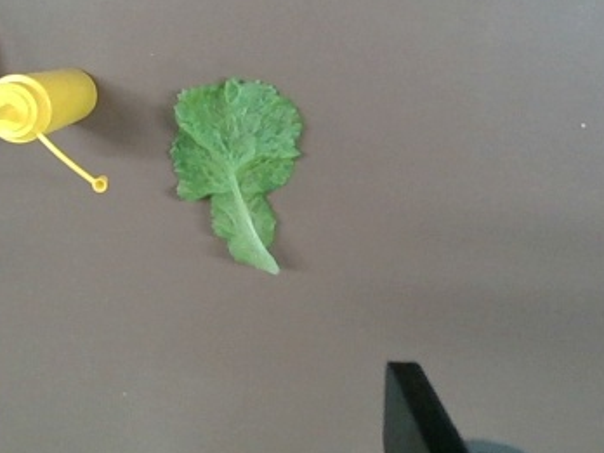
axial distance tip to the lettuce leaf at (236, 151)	0.42 meters
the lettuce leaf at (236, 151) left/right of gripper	right
